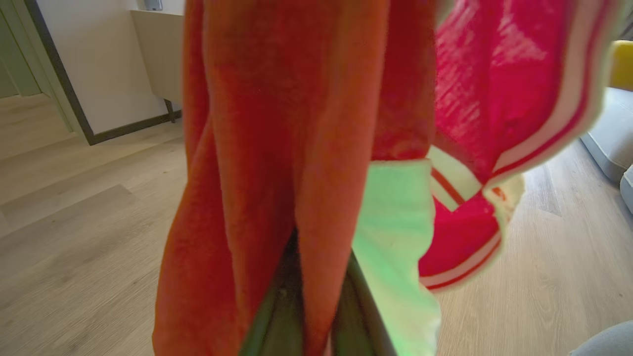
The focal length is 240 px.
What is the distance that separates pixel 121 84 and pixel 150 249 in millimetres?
928

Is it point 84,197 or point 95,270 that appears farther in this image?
point 84,197

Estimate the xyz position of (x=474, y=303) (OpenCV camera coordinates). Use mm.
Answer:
(402, 323, 606)

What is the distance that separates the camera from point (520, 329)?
1.832ft

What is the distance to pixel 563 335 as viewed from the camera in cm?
54.6

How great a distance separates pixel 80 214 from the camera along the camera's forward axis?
774 mm

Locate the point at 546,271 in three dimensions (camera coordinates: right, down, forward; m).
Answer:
(0.685, 0.284, 0.698)

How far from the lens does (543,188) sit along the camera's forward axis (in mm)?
1064

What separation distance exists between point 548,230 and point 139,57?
6.200 ft

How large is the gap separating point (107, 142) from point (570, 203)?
6.937 ft

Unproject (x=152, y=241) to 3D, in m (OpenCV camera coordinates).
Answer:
(-0.482, 0.190, 0.706)

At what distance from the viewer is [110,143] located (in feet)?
3.800

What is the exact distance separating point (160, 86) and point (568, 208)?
1931 mm

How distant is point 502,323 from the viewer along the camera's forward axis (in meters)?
0.568

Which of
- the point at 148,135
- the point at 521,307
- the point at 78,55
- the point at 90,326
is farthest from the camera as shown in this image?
the point at 148,135

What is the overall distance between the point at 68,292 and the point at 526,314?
1.132m

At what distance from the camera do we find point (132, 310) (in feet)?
1.755

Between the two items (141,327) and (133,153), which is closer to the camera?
(141,327)

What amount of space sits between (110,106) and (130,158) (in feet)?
1.073

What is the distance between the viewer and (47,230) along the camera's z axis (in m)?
0.707

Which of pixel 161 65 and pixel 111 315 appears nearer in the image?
pixel 111 315

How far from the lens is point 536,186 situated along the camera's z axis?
1.067m

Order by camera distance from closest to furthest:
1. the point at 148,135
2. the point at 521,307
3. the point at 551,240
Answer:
the point at 521,307 → the point at 551,240 → the point at 148,135
